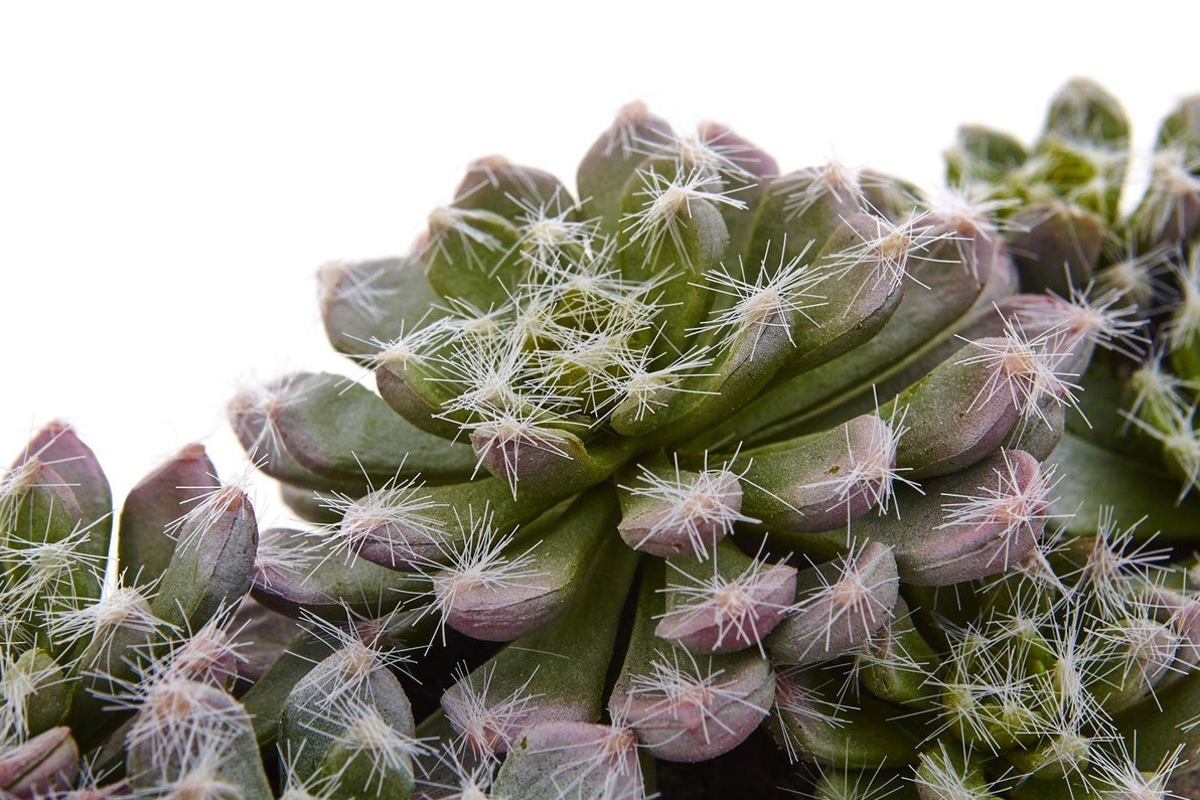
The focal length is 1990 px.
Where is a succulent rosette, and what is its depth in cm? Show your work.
Pixel: (666, 440)
Edge pixels: (267, 534), (1110, 338)
Size in the image = sqrt((1110 - 267)^2 + (534 - 338)^2) = 865 px
True size: about 7.5 cm
Distance = focal length * true size / size in the image = 1990 * 7.5 / 865 = 17.3 cm
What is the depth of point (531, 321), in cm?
17.5
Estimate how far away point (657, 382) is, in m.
0.169
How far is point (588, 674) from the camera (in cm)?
17.0
